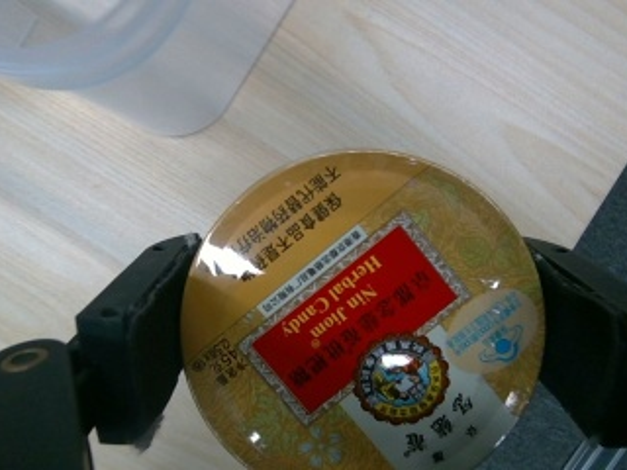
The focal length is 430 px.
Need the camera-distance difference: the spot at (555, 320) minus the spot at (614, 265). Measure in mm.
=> -742 millimeters
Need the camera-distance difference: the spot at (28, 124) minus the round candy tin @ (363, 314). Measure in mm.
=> 124 millimeters
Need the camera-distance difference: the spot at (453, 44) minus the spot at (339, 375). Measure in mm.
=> 123 millimeters
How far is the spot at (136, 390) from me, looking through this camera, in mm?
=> 65 millimeters
